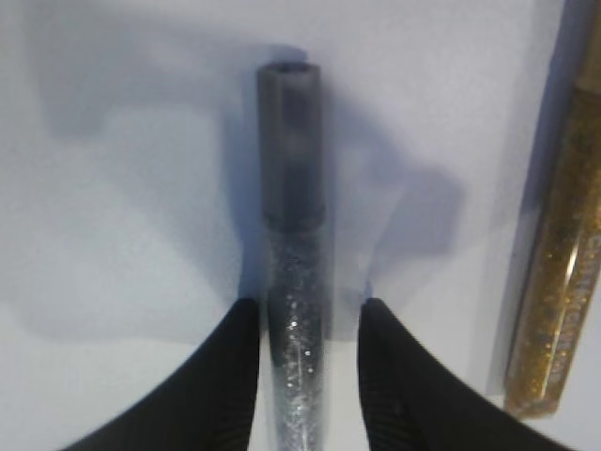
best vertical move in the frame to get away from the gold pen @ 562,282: down
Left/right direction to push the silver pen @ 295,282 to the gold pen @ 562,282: right.
